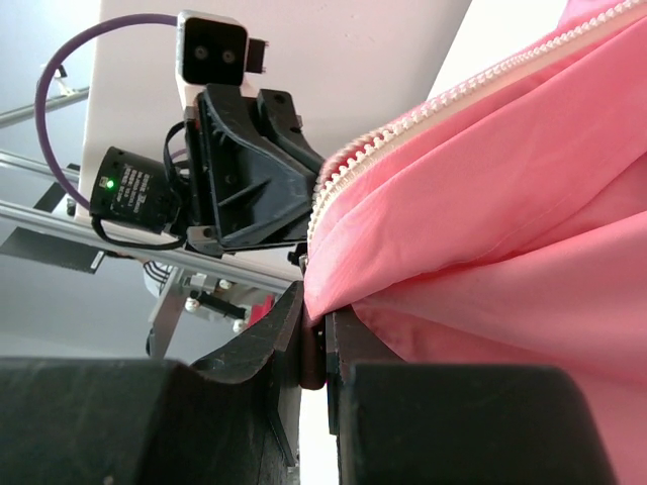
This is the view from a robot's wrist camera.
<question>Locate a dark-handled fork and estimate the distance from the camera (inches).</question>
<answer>Not visible.</answer>
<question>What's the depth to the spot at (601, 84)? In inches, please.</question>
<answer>5.7 inches.</answer>
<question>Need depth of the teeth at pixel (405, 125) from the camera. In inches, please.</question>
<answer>5.2 inches.</answer>
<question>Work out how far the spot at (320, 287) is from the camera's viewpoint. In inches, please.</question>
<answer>4.7 inches.</answer>
